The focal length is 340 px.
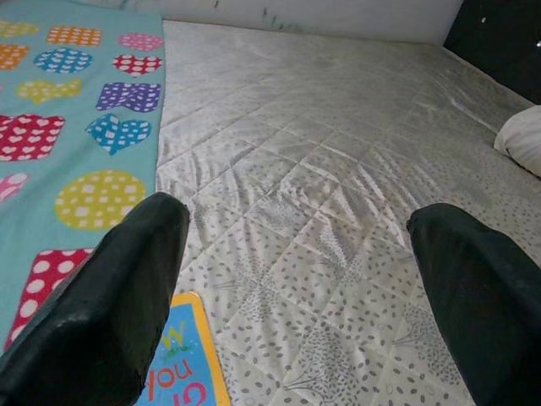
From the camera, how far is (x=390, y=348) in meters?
0.44

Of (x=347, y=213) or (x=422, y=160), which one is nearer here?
(x=347, y=213)

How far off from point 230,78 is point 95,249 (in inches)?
37.30

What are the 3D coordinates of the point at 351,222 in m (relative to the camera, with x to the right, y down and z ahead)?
(0.137, 0.039, 0.595)

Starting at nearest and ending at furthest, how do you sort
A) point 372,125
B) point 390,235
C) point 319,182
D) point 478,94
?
point 390,235 → point 319,182 → point 372,125 → point 478,94

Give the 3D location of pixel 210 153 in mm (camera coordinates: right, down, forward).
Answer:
(-122, -93, 676)

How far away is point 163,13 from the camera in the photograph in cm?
120.5

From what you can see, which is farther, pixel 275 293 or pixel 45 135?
pixel 45 135

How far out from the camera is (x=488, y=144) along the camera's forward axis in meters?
0.91

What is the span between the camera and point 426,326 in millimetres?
466

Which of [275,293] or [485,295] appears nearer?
[485,295]

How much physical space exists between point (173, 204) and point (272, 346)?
372 mm

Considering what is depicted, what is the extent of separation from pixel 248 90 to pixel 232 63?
172mm

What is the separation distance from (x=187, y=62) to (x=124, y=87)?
240mm

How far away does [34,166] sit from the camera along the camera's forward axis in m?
0.56

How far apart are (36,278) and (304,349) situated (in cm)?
34.4

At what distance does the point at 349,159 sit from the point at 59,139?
22.46 inches

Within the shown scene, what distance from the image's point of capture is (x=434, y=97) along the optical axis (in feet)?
3.57

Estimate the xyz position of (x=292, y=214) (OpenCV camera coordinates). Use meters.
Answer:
(0.035, 0.024, 0.588)

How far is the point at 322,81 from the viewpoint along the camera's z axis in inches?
40.49

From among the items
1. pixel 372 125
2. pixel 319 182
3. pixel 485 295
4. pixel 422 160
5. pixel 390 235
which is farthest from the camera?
pixel 372 125

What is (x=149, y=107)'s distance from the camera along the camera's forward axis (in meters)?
0.76

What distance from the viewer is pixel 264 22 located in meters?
1.31
